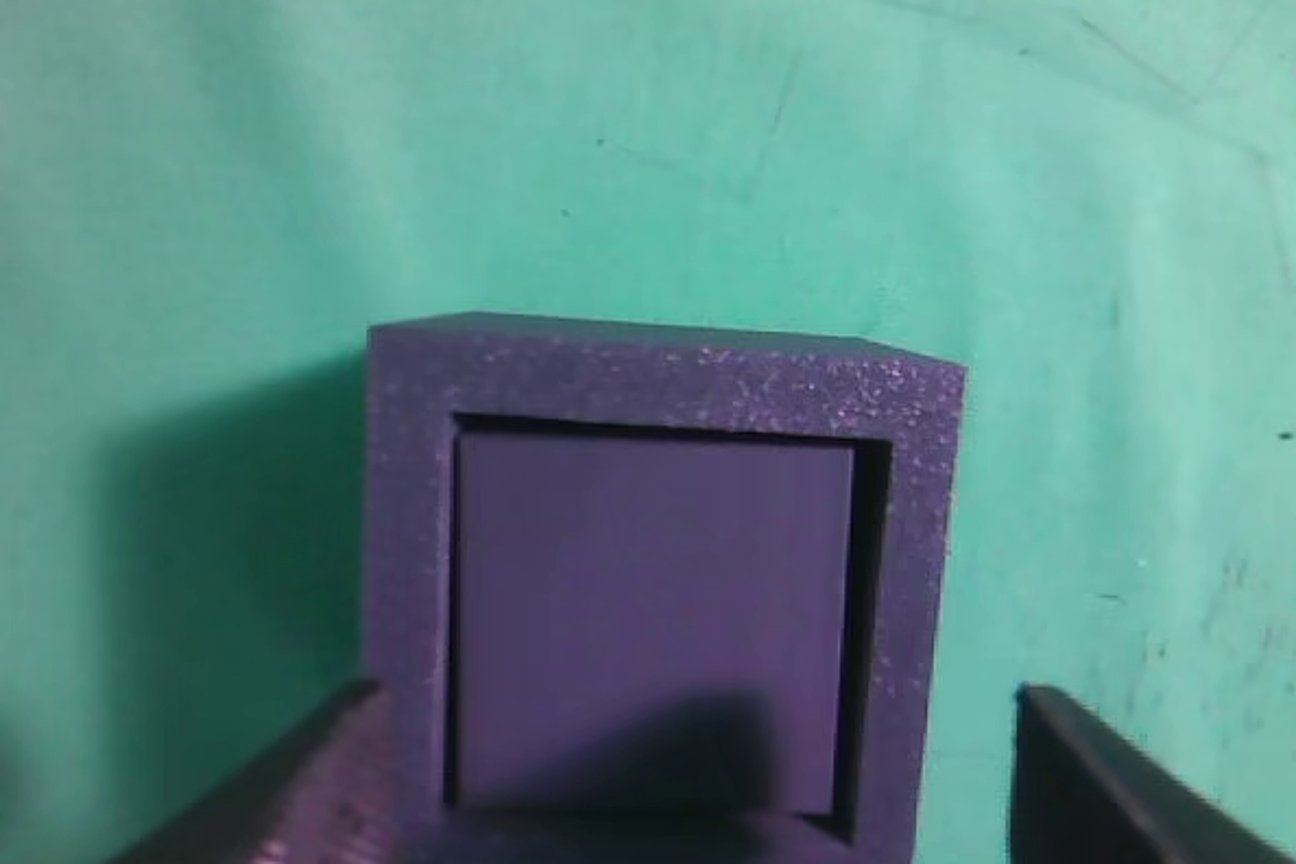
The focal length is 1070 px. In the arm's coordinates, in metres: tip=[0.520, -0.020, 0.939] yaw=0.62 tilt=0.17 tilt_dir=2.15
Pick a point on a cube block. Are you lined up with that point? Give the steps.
Cube block: at (646, 620)
Where the gripper would land: (686, 567)
Gap right in the image ~ -0.005 m
Gap up in the image ~ -0.007 m
Image right, in the arm's axes = (cos(yaw), sin(yaw)) = (cos(0.62), sin(0.62)) = (0.814, 0.581)
Image up, in the arm's axes = (-sin(yaw), cos(yaw)) = (-0.581, 0.814)
Move = gap right * image right + gap up * image up = -0.005 * (0.814, 0.581) + (-0.007) * (-0.581, 0.814) = (0.000, -0.009) m
New position = tip + move = (0.520, -0.020) + (0.000, -0.009) = (0.520, -0.029) m
Distance to move = sqrt(0.000**2 + (-0.009)**2) = 0.009 m
Lined up (within 0.02 m)? 0.009 < 0.02, so yes
